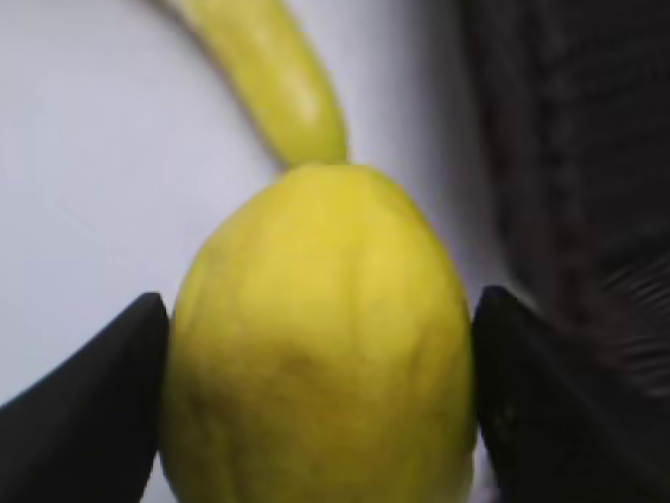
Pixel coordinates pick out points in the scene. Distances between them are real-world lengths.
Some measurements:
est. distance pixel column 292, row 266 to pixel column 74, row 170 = 17.6 cm
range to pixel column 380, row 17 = 23.4 cm
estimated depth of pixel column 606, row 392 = 8.5 cm
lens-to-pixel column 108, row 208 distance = 23.6 cm
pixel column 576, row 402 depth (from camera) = 8.3 cm
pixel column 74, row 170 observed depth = 23.6 cm
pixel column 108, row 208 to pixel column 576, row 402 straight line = 20.2 cm
